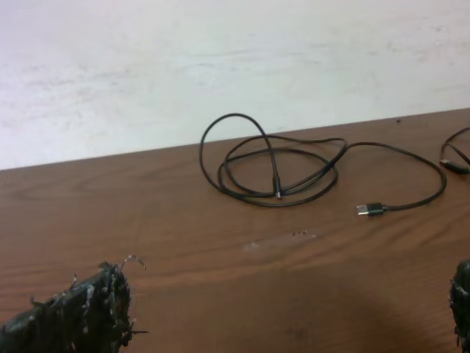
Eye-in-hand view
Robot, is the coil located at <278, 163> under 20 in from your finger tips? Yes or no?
Yes

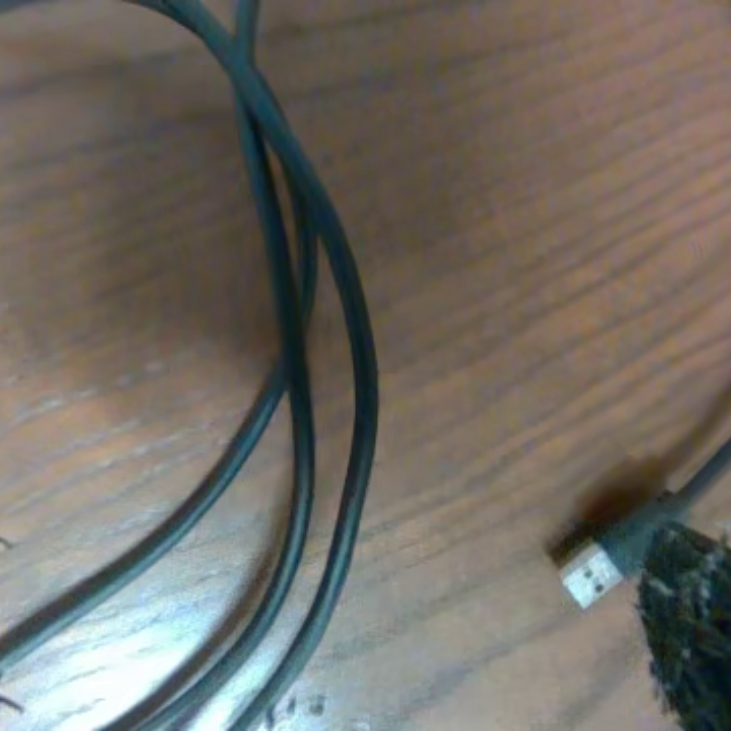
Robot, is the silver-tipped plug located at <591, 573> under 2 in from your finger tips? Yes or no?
No

